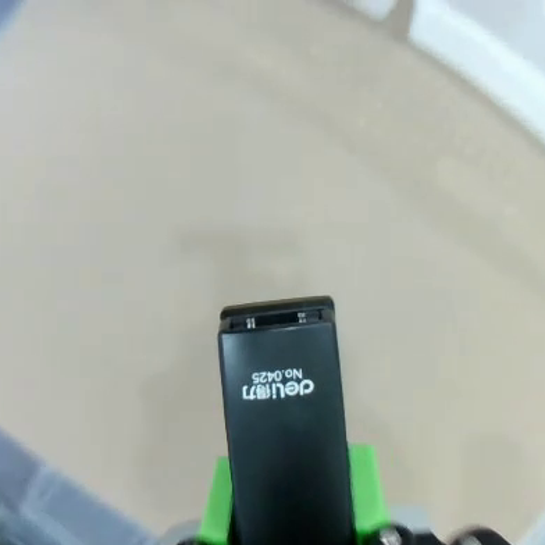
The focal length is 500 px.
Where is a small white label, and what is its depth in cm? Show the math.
Pixel: (282, 383)
Edge pixels: (242, 387), (310, 381)
Apparent size = √((310 − 242)² + (387 − 381)²) = 68 px
Physical size ≈ 1.6 cm
Depth = focal length × physical size / apparent size = 500 × 1.6 / 68 = 11.8 cm
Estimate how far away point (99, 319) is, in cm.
35.7
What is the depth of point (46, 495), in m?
1.387
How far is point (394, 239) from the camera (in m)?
0.335
